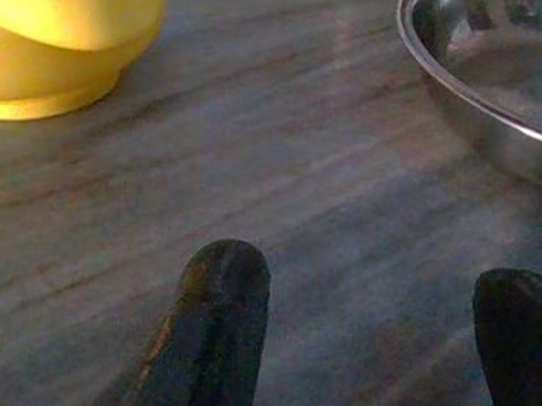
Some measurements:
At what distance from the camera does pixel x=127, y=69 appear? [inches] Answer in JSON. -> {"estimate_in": 8.0}
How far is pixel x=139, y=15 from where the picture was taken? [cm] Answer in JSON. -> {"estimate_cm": 15.3}
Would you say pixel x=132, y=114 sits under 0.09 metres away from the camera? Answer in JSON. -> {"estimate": false}
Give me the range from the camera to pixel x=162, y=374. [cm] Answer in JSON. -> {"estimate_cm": 6.6}
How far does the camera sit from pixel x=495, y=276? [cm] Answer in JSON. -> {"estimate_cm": 9.8}
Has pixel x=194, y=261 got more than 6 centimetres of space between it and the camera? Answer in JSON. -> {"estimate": true}
